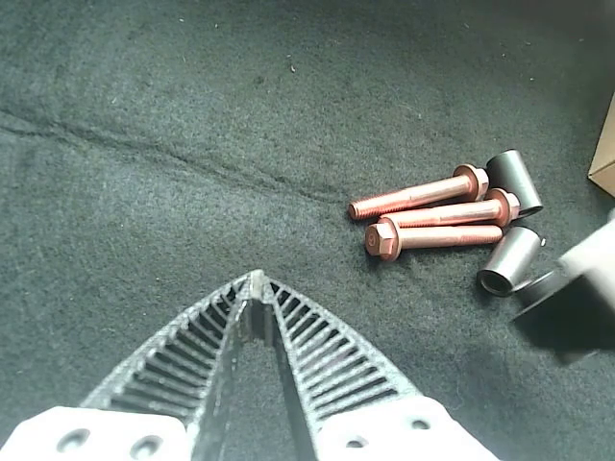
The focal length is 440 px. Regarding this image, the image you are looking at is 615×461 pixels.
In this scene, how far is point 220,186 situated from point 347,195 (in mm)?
59

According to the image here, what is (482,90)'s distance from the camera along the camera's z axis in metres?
0.265

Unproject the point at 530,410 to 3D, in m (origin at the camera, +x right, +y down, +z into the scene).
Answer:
(0.101, 0.083, 0.191)

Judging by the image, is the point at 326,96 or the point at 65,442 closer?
the point at 65,442

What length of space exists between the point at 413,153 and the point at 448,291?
0.073 m

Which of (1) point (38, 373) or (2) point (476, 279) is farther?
(2) point (476, 279)

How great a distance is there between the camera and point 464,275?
20.7 centimetres

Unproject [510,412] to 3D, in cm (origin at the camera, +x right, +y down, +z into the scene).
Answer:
(9.1, 8.2, 18.7)

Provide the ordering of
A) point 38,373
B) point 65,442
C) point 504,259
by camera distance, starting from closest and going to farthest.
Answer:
point 65,442
point 38,373
point 504,259

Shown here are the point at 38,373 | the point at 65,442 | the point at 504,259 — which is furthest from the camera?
the point at 504,259

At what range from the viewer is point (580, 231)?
243 mm

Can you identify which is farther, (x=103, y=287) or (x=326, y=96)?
(x=326, y=96)

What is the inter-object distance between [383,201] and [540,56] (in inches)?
7.51

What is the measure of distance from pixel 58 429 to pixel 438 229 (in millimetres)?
170

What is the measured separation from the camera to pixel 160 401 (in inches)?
3.29

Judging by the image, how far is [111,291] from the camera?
0.157 m

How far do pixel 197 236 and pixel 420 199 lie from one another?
10.3 centimetres

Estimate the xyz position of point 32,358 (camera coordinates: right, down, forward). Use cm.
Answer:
(-8.7, 4.5, 14.3)

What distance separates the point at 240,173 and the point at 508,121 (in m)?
0.171

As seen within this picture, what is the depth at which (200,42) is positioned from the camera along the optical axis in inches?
8.34

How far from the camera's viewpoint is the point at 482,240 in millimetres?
209

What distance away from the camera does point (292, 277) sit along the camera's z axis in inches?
7.07

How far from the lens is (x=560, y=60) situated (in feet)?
0.994
